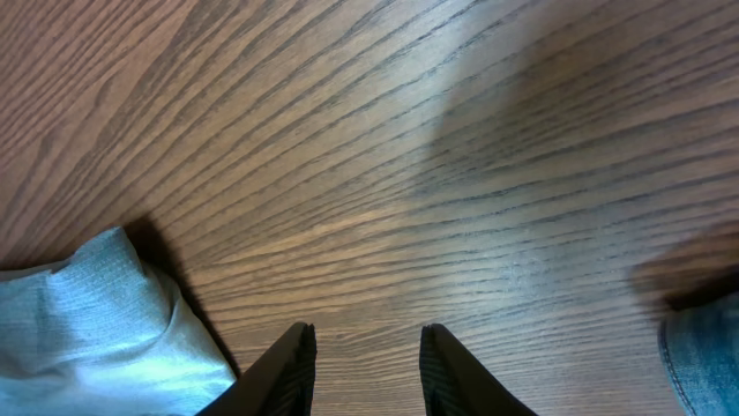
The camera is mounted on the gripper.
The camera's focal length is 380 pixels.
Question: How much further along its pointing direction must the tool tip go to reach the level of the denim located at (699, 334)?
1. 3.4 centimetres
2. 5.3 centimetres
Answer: 1. 3.4 centimetres

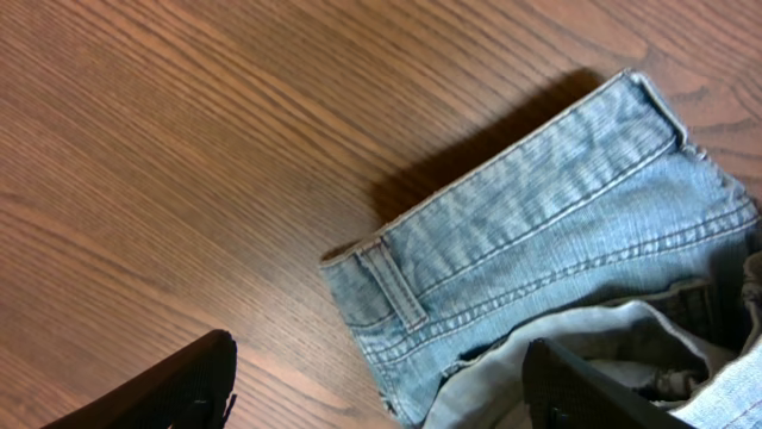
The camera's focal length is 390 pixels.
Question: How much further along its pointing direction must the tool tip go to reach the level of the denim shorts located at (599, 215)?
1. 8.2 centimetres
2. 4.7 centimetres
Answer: 1. 8.2 centimetres

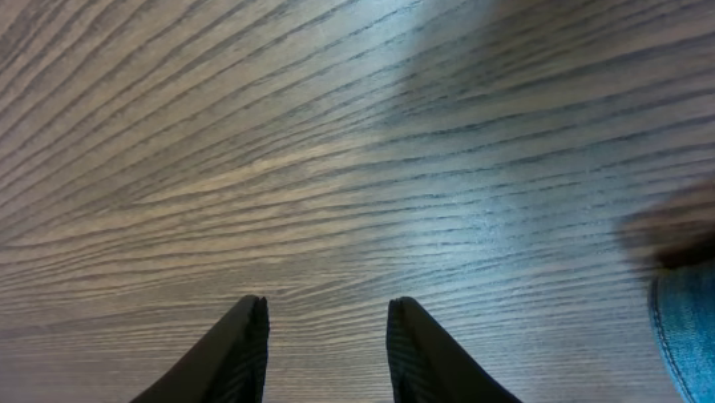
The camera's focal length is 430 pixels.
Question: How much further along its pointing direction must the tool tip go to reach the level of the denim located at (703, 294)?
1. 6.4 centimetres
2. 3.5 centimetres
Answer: 2. 3.5 centimetres

